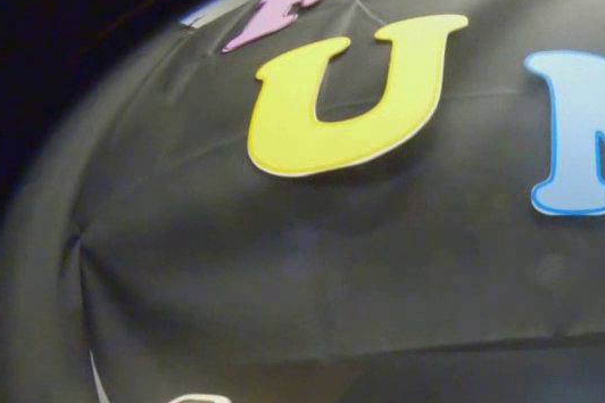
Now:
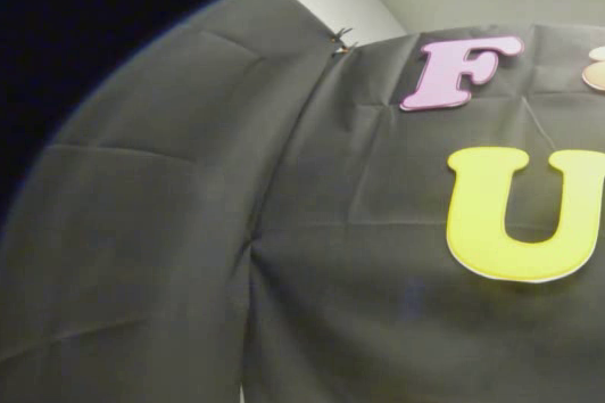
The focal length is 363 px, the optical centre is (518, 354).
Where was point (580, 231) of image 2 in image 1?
[415, 91]
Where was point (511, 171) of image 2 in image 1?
[327, 57]
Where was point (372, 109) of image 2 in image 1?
[194, 64]
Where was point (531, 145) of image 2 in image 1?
[356, 30]
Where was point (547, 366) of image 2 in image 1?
[398, 278]
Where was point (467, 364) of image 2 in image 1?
[295, 301]
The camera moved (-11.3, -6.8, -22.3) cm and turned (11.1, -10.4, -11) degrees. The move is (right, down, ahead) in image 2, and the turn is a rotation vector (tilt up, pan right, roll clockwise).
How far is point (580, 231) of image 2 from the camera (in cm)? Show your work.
Match in image 1: (415, 91)
Lens distortion: too large to triangulate
Depth by eye ≈ 65.7 cm
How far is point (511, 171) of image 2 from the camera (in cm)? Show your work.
Match in image 1: (327, 57)
Lens distortion: too large to triangulate
Depth by eye ≈ 66.3 cm
